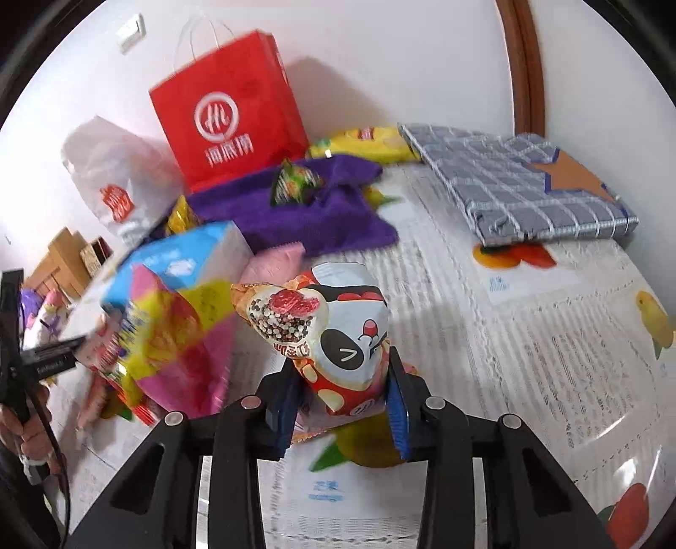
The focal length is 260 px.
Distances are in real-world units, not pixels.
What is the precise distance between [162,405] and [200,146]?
415mm

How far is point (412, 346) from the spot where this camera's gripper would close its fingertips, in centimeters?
4.8

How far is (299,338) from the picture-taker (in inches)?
3.33

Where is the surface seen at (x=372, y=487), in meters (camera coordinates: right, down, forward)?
(0.014, 0.095, 0.097)

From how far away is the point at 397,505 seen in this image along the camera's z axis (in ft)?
0.28

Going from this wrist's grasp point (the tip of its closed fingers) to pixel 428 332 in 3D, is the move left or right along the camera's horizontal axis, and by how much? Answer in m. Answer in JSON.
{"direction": "right", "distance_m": 0.053}

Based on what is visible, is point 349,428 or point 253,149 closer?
point 349,428

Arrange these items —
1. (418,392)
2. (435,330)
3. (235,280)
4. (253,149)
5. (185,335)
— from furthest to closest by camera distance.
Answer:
(253,149)
(235,280)
(435,330)
(185,335)
(418,392)

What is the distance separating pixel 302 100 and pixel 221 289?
0.43 m

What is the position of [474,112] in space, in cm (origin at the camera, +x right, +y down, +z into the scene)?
(26.9, -35.7, 39.4)

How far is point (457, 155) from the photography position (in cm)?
28.7

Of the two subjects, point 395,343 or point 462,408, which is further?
point 395,343

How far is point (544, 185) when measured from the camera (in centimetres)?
22.7

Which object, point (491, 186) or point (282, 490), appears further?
point (491, 186)

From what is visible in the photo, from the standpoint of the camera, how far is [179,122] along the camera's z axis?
31.3cm

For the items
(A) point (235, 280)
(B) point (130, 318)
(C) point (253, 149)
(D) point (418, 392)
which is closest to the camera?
(D) point (418, 392)

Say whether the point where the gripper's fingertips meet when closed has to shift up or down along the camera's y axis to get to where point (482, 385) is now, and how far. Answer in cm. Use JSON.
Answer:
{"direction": "down", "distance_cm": 1.8}

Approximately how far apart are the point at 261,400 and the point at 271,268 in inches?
5.67

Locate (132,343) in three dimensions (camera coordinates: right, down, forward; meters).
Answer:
(-0.121, 0.032, 0.110)

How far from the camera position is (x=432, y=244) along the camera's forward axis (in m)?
0.22

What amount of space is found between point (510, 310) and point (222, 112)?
0.45m

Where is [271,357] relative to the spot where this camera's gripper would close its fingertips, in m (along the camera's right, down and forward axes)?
(-0.051, 0.011, 0.040)

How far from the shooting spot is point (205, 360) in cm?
14.3

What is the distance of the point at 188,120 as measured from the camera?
0.31 metres

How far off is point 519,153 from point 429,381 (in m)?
0.40

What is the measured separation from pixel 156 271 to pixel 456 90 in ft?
1.85

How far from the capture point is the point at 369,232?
0.758 ft
